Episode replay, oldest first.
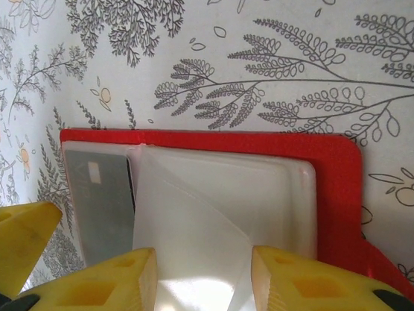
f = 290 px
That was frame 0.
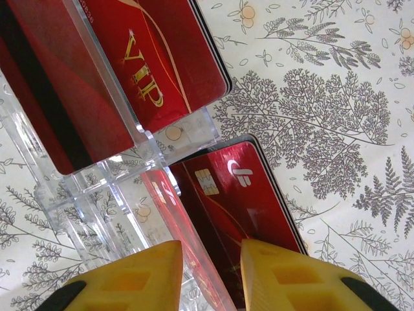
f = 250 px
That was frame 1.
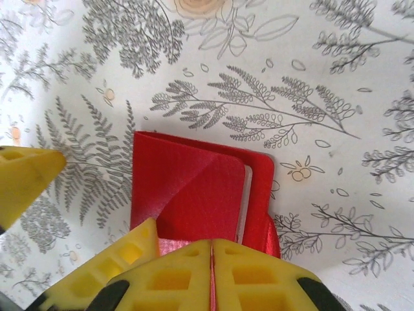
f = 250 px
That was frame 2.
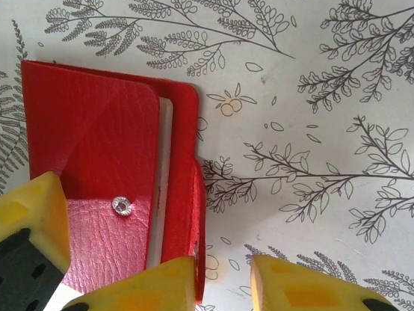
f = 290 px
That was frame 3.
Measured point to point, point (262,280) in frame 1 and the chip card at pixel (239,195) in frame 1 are 0.032 m apart.
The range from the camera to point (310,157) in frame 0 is 0.086 m.
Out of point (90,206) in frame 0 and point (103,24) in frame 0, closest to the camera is point (103,24) in frame 0.
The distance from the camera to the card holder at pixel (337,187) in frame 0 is 0.082 m.
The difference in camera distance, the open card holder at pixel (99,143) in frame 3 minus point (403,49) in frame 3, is 0.033 m.
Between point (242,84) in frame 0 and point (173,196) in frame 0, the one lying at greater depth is point (173,196) in frame 0.
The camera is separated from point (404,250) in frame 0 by 0.077 m.
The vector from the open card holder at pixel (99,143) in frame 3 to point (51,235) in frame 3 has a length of 0.039 m.
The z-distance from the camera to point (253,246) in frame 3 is 0.125 m.
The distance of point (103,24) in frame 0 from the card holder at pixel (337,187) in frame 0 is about 0.120 m.
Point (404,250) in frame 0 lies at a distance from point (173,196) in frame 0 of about 0.077 m.
